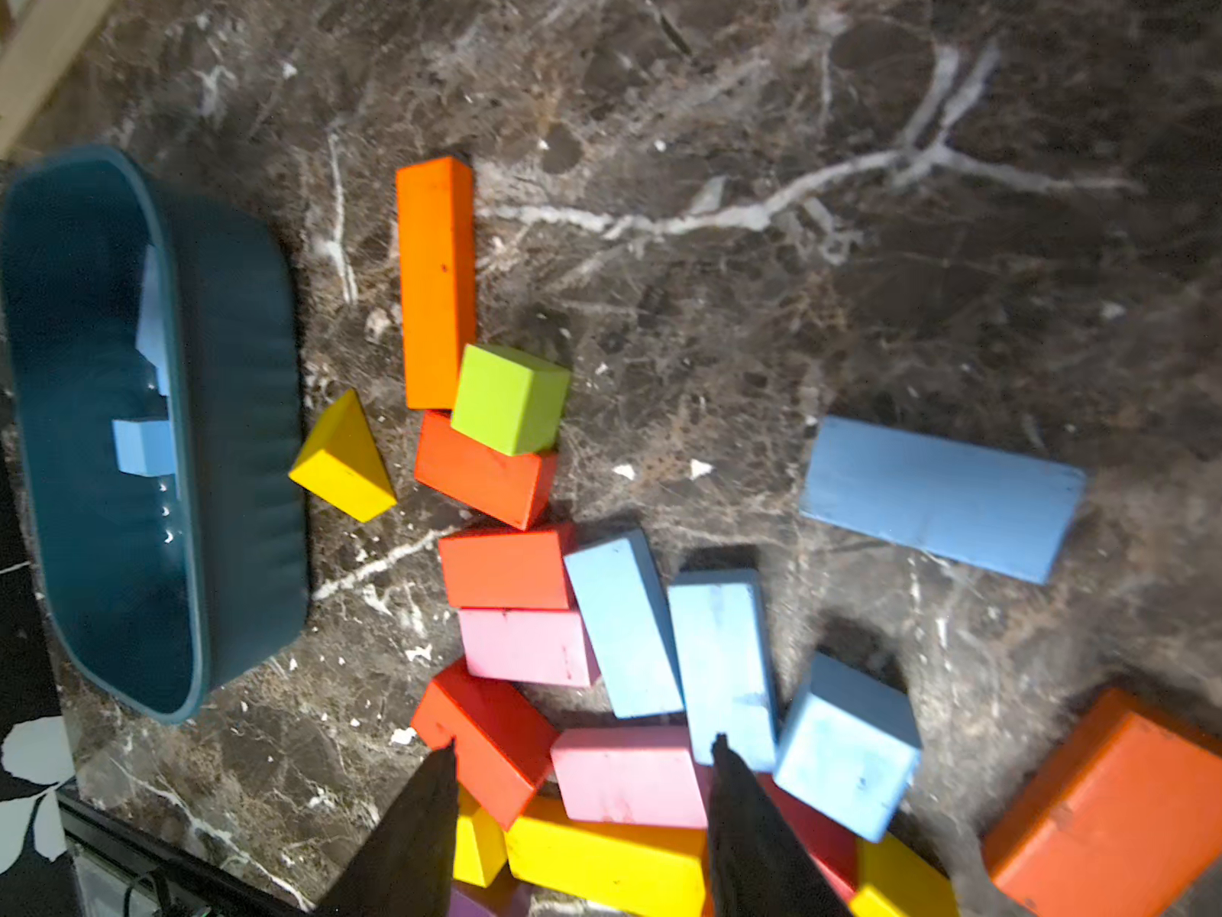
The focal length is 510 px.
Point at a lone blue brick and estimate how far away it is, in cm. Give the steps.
Location: (942, 501)
Edge pixels: (929, 553), (955, 441)
Size in pixels = √((955 − 929)² + (553 − 441)²) = 115 px
Physical size ≈ 2.9 cm
Depth = focal length × physical size ÷ size in pixels = 510 × 2.9 ÷ 115 = 12.9 cm
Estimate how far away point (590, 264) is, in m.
0.190
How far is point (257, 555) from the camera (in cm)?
24.9
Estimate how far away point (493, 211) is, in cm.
20.6
